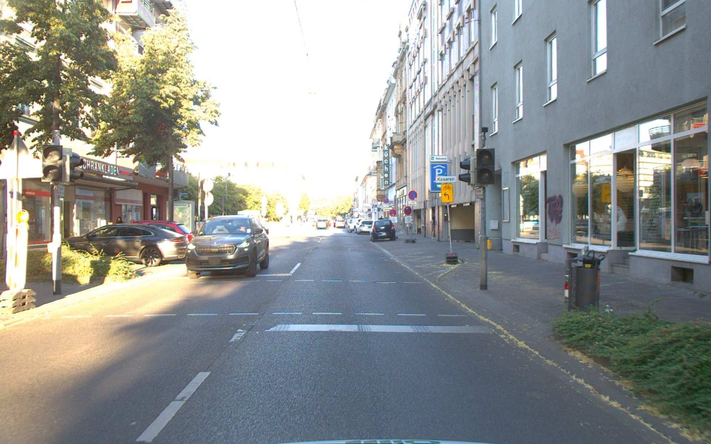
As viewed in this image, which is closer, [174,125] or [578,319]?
[578,319]

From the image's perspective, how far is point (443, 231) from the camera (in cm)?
3784

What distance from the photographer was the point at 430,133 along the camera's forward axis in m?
42.1

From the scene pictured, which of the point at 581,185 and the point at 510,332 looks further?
the point at 581,185

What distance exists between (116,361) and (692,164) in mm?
10368

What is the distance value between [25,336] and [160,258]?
12.9 meters

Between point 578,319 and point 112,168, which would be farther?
point 112,168

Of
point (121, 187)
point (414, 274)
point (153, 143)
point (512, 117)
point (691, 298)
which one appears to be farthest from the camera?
point (121, 187)

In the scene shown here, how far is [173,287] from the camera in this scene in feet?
46.3

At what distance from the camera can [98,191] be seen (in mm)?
31918

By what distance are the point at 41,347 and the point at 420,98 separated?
1706 inches

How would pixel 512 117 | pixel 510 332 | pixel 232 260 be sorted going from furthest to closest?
pixel 512 117 > pixel 232 260 > pixel 510 332

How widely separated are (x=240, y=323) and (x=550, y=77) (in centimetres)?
1348

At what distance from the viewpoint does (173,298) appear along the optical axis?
12.1 metres

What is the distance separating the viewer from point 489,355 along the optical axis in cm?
691

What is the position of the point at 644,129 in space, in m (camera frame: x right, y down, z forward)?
(6.22, -1.87, 13.15)

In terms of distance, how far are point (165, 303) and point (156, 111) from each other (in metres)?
16.3

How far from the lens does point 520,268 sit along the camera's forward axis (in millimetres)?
16753

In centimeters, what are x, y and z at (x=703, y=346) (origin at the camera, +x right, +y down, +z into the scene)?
(281, 100, 492)

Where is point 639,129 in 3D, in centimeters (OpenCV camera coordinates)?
(614, -187, 1320)

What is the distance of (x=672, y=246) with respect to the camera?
14.4 metres

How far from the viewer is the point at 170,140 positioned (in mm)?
27287

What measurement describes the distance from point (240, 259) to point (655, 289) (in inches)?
397
